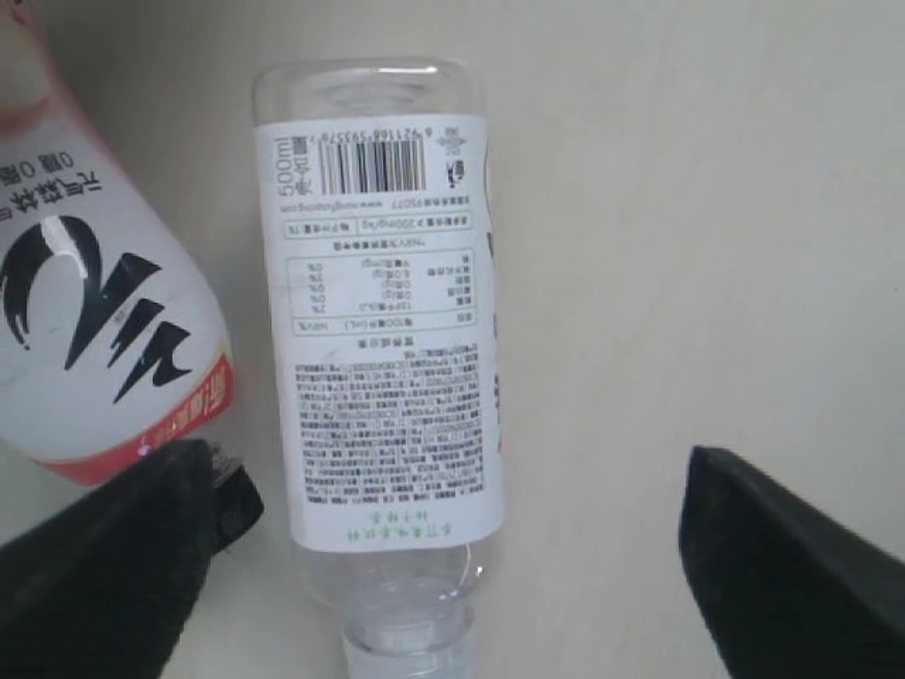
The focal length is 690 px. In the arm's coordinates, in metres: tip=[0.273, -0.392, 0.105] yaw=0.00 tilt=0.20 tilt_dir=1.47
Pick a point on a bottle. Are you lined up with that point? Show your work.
Bottle: at (382, 324)
Spot straight below the gripper: (451, 398)
Gap right in the image ≈ -0.018 m
Gap up in the image ≈ 0.019 m
Image right, in the arm's axes = (cos(yaw), sin(yaw)) = (cos(0.00), sin(0.00)) = (1.000, 0.000)
Image up, in the arm's axes = (-sin(yaw), cos(yaw)) = (0.000, 1.000)
Move = gap right × image right + gap up × image up = -0.018 × (1.000, 0.000) + 0.019 × (0.000, 1.000) = (-0.018, 0.019) m
New position = tip + move = (0.273, -0.392) + (-0.018, 0.019) = (0.255, -0.373) m
Length of the move = √((-0.018)² + 0.019²) = 0.026 m
Lined up (within 0.02 m)? 0.026 ≥ 0.02, so no
